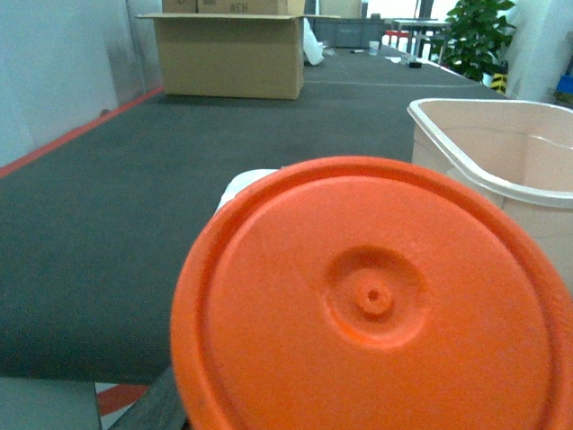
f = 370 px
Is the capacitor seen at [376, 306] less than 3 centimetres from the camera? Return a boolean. false
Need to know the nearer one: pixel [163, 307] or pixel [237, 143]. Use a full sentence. Of pixel [237, 143] and pixel [163, 307], the one nearer the lens is pixel [163, 307].
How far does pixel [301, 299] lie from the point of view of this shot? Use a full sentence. In camera coordinates, pixel [301, 299] has a depth of 7.1 centimetres.
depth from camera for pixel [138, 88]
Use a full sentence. The depth of pixel [138, 88] is 129.4 centimetres.
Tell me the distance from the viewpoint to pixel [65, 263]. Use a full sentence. Pixel [65, 263] has a depth from the camera of 44.6 centimetres.
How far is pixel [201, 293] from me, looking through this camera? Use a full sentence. From the look of it, pixel [201, 293] is 7.1 centimetres from the camera.
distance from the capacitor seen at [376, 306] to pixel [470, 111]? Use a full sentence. The capacitor seen at [376, 306] and pixel [470, 111] sit about 58.3 centimetres from each other.
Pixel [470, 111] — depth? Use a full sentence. Pixel [470, 111] sits 55.8 centimetres from the camera.
